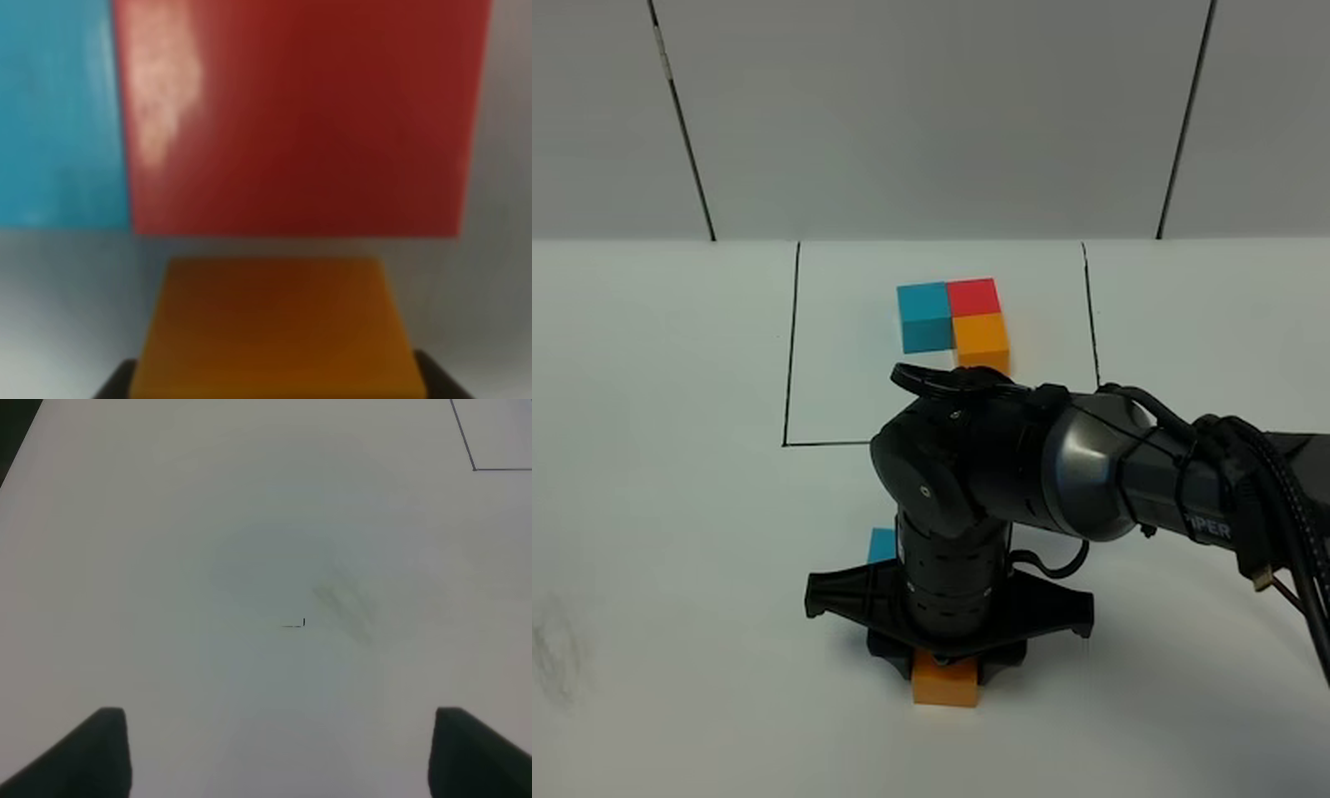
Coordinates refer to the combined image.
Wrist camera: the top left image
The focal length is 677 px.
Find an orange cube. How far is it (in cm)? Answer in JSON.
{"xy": [277, 377], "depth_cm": 9.4}
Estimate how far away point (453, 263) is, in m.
0.127
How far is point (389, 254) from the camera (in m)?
0.126
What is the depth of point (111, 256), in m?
0.128
